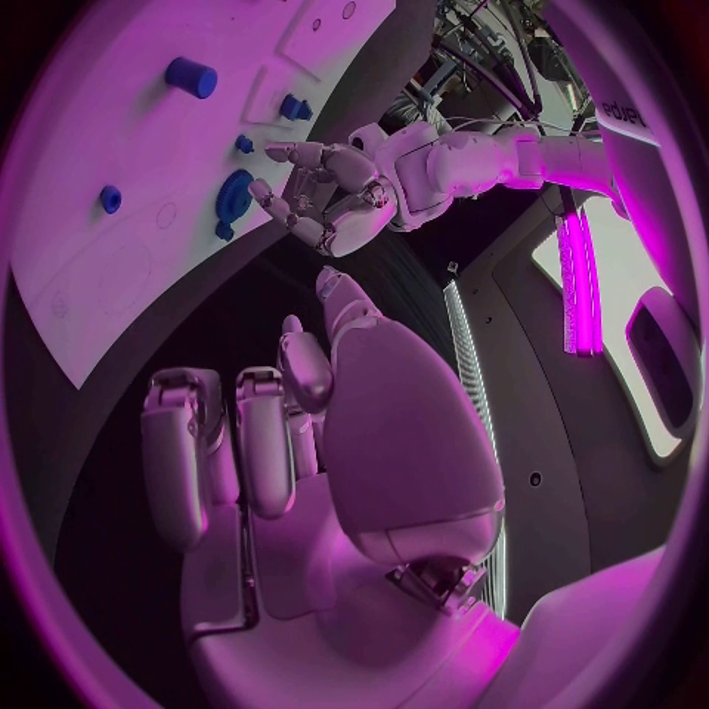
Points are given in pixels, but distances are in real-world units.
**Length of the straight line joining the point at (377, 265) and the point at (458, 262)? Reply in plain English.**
Going straight from the point at (377, 265) to the point at (458, 262) covers 201 cm.

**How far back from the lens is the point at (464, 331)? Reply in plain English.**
The scene depth at the point at (464, 331) is 229 cm.

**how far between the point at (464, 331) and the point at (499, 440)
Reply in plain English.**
The distance from the point at (464, 331) to the point at (499, 440) is 126 cm.

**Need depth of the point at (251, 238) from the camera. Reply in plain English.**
The camera sees the point at (251, 238) at a depth of 35 cm.

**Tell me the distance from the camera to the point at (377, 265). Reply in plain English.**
Seen from the camera, the point at (377, 265) lies at a depth of 155 cm.

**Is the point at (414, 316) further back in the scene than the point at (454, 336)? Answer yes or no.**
no

